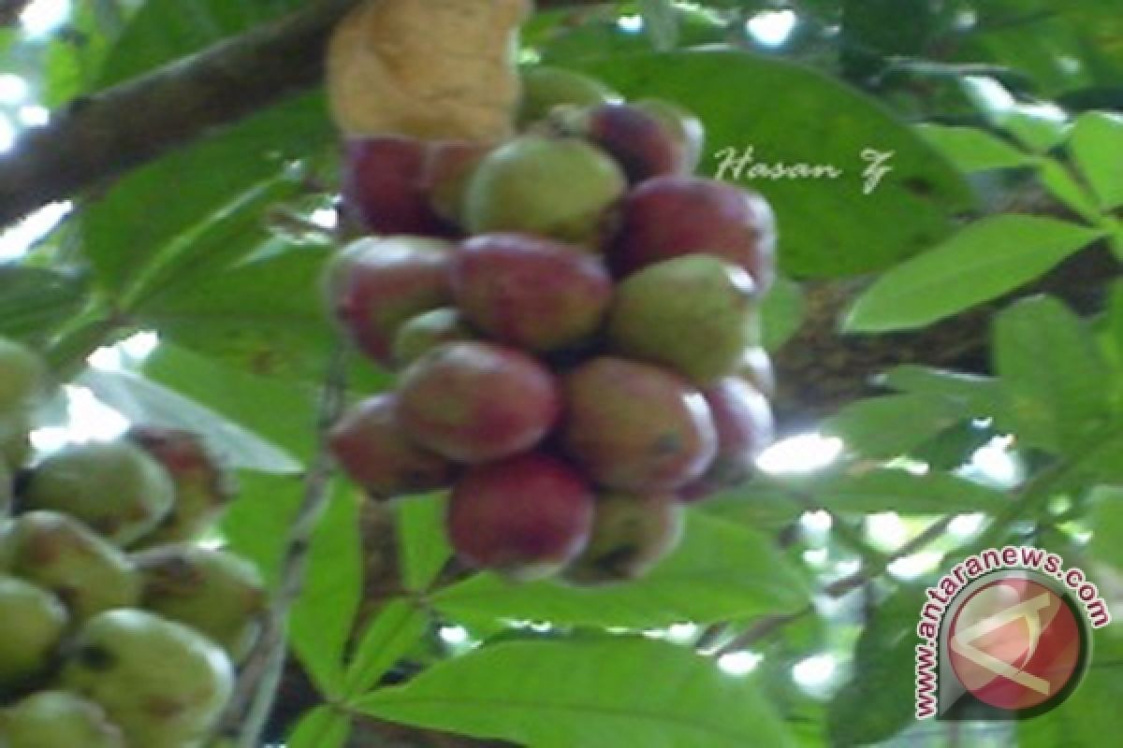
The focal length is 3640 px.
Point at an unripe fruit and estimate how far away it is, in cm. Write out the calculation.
Position in the image: (544, 190)
Edges: (466, 193), (624, 187)
Size in the image = √((624 − 466)² + (193 − 187)²) = 158 px
Real size ≈ 3.3 cm
Distance = focal length × real size ÷ size in the image = 3640 × 3.3 ÷ 158 = 76.0 cm
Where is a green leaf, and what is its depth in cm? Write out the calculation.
Position in the image: (818, 140)
Edges: (582, 63), (945, 235)
Size in the image = √((945 − 582)² + (235 − 63)²) = 402 px
Real size ≈ 9.7 cm
Distance = focal length × real size ÷ size in the image = 3640 × 9.7 ÷ 402 = 87.8 cm
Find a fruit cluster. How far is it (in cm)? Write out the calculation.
Position in the image: (554, 329)
Edges: (532, 73), (576, 580)
Size in the image = √((576 − 532)² + (580 − 73)²) = 509 px
Real size ≈ 10.4 cm
Distance = focal length × real size ÷ size in the image = 3640 × 10.4 ÷ 509 = 74.4 cm
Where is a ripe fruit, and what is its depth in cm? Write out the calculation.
Position in the image: (695, 225)
Edges: (621, 221), (775, 231)
Size in the image = √((775 − 621)² + (231 − 221)²) = 154 px
Real size ≈ 3.2 cm
Distance = focal length × real size ÷ size in the image = 3640 × 3.2 ÷ 154 = 75.6 cm
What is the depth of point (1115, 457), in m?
0.988
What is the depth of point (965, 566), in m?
0.990
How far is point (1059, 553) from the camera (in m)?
1.009
